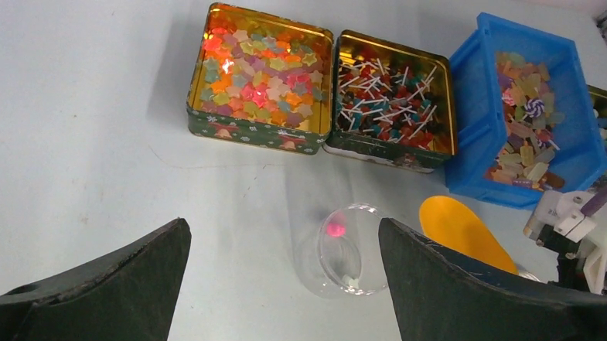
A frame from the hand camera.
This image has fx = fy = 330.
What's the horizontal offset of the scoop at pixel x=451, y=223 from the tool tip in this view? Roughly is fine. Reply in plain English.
Should be 17 centimeters right.
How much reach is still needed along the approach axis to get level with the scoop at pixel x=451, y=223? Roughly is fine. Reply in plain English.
10 centimeters forward.
